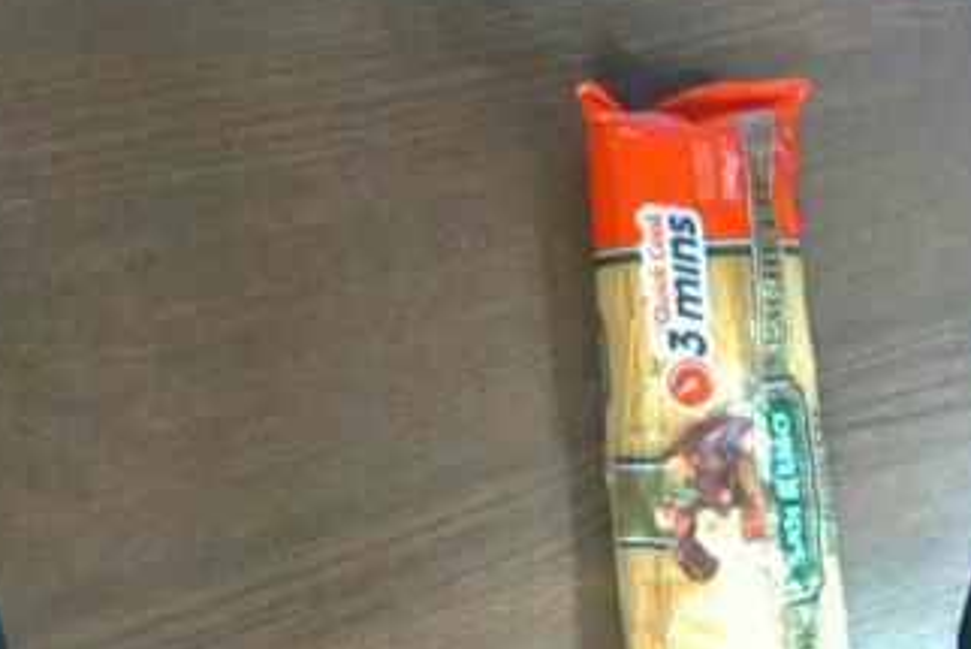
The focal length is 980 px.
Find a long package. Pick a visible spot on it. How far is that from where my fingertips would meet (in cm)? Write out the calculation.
Where the fingertips would meet: at (479, 609), depth ≈ 9.5 cm
Long package: at (716, 451), depth ≈ 35.3 cm
Ahead = object depth − fingertip depth = 35.3 − 9.5 = 25.8 cm
Right of the fingertips ≈ 8.3 cm
Down from the fingertips ≈ 3.4 cm
Total distance = √(ahead² + right² + down²) = √(25.8² + 8.3² + 3.4²) = 27.3 cm
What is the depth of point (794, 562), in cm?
35.1
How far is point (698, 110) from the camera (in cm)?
37.7
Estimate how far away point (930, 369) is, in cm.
41.5
